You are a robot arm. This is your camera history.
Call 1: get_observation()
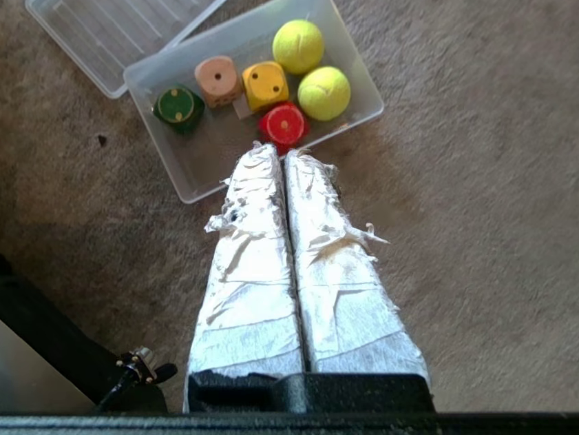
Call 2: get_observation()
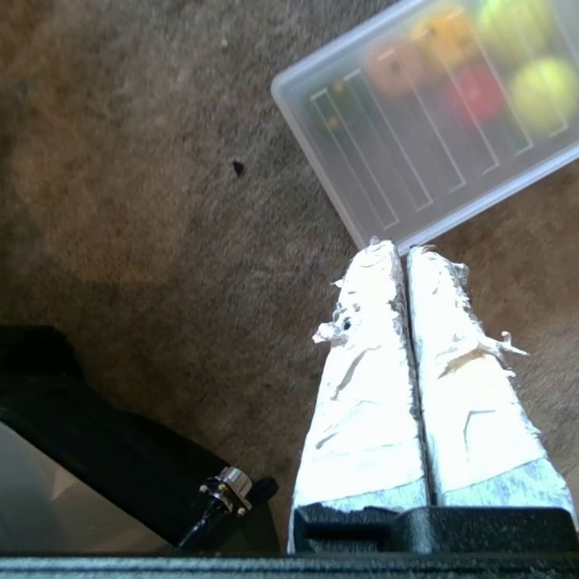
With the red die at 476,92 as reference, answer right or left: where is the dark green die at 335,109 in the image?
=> Left
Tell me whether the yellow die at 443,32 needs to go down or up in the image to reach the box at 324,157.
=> Down
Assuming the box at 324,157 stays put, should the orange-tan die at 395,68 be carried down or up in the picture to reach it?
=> Down
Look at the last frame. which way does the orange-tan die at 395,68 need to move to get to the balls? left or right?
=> Right
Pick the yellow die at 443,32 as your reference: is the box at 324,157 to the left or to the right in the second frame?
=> Left
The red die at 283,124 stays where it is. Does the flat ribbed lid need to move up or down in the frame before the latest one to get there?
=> Down
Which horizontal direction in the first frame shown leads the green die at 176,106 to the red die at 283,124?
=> Right
